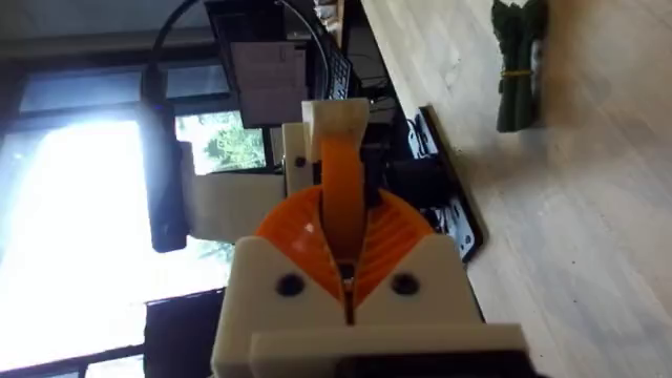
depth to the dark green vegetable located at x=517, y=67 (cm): 29.9
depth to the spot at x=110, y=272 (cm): 239.3
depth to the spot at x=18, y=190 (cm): 257.2
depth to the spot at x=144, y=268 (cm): 243.9
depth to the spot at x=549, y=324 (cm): 31.4
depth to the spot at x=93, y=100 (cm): 285.8
